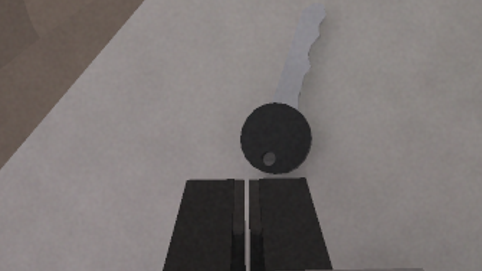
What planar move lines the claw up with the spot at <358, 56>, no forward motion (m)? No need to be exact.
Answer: Right by 0.03 metres, then up by 0.03 metres.
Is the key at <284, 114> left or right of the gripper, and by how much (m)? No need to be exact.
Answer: Right by 0.01 metres.
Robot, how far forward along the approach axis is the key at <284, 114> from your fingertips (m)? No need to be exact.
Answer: Approximately 0.03 metres.
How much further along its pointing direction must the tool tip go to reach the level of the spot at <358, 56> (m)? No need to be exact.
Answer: Approximately 0.03 metres.
